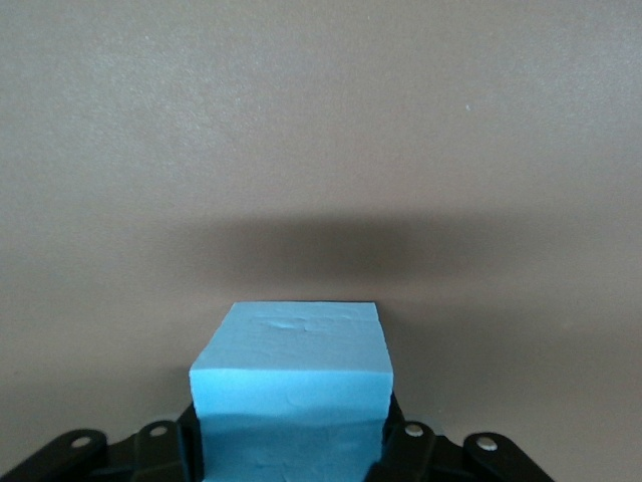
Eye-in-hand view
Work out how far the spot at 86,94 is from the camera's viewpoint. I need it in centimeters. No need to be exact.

approx. 14 cm

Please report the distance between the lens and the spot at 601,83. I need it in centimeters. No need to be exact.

approx. 16 cm

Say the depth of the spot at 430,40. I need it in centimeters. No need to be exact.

approx. 15 cm

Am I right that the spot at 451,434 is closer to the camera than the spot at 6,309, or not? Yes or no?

no

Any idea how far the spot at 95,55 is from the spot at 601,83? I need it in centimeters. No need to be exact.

approx. 20 cm

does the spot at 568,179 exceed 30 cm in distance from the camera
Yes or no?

no

